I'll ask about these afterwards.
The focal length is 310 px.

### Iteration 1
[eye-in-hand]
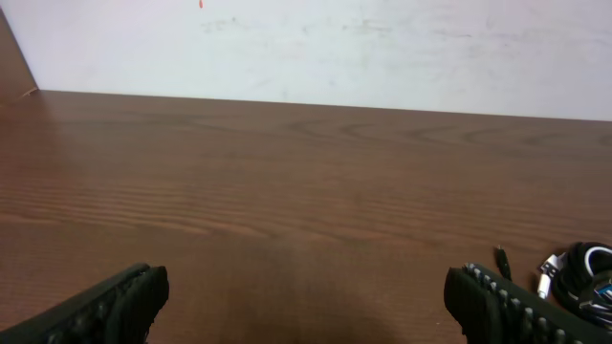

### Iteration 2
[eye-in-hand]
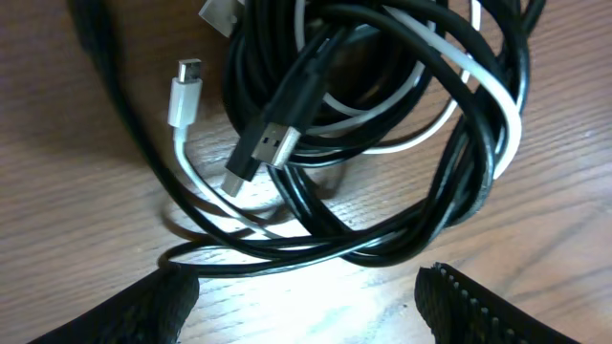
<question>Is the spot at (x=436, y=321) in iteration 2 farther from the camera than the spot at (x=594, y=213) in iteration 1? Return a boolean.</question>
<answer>False</answer>
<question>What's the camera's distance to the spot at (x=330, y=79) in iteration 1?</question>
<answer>55.1 centimetres.</answer>
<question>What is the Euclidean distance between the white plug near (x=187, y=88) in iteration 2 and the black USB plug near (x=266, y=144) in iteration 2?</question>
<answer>3.4 centimetres.</answer>
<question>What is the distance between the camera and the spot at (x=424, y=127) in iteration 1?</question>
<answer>52.5 centimetres.</answer>
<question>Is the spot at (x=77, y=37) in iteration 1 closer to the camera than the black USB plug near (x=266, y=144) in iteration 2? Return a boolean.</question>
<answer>False</answer>
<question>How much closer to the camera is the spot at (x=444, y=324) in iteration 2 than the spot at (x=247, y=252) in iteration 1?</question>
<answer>21.0 centimetres.</answer>
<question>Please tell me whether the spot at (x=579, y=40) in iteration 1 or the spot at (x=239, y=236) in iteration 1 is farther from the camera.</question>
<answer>The spot at (x=579, y=40) in iteration 1.</answer>
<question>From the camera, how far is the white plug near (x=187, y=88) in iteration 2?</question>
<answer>10.1 centimetres.</answer>
